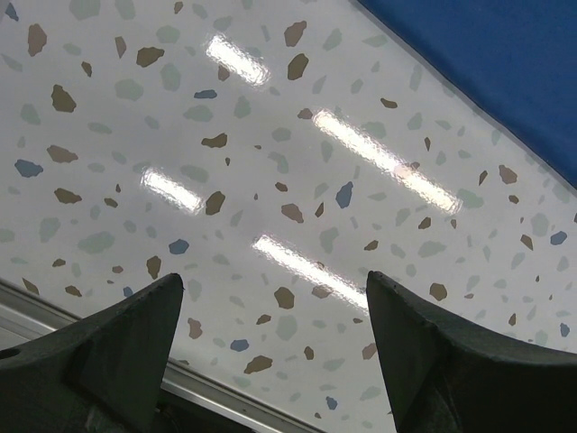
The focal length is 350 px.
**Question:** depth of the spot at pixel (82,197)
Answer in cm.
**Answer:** around 26.3 cm

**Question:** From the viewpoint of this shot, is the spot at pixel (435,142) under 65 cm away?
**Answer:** yes

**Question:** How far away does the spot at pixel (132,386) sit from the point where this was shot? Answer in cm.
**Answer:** around 9.9 cm

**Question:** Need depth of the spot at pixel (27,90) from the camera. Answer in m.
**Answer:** around 0.244 m

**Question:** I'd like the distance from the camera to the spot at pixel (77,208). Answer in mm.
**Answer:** around 265 mm

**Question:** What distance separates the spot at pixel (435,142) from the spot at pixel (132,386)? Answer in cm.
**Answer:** around 26.5 cm

